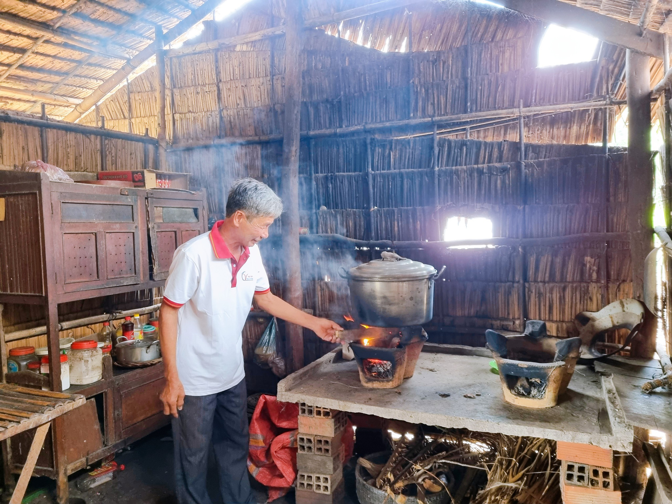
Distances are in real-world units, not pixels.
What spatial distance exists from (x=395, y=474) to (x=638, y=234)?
9.85ft

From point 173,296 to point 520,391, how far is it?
241cm

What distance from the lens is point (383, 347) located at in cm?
347

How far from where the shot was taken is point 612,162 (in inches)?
176

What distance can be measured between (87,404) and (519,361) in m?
3.69

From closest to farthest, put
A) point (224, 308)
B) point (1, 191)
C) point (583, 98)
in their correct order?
point (224, 308), point (1, 191), point (583, 98)

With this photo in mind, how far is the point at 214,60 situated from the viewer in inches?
240

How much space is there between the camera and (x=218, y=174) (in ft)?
20.3

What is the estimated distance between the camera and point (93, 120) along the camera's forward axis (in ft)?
22.2

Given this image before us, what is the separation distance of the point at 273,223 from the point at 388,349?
303 cm

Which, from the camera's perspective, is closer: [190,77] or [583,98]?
[583,98]

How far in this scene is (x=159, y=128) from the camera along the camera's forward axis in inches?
252

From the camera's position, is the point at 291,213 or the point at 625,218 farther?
the point at 291,213

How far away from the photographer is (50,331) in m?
3.73

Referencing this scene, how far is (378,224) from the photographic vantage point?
544 cm

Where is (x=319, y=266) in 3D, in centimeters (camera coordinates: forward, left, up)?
(579, 22, -19)

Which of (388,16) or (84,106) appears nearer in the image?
(388,16)

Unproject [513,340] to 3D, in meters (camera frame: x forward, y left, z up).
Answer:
(3.65, -1.45, -0.72)

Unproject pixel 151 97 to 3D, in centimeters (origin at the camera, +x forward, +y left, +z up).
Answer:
(646, 267, 224)

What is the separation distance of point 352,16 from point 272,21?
1130 millimetres

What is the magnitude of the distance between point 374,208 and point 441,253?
974 mm

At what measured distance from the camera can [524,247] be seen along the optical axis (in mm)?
4840

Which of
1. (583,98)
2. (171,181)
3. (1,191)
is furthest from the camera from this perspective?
(171,181)
